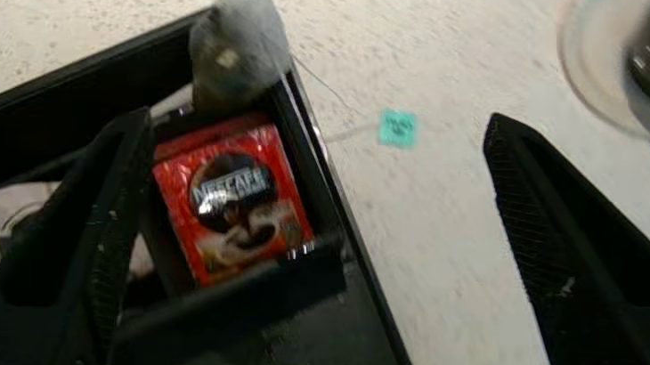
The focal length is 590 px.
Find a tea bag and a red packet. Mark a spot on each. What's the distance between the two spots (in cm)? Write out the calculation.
Tea bag: at (236, 45), depth ≈ 24.2 cm
Red packet: at (231, 197), depth ≈ 29.2 cm
Gap across the image ≈ 6.6 cm
Depth gap = 29.2 - 24.2 = 5.0 cm
Straight-line distance = sqrt(gap across the image^2 + depth gap^2) = sqrt(6.6^2 + 5.0^2) = 8.3 cm
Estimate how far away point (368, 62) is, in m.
0.362
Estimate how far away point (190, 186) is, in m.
0.290
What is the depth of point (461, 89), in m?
0.354
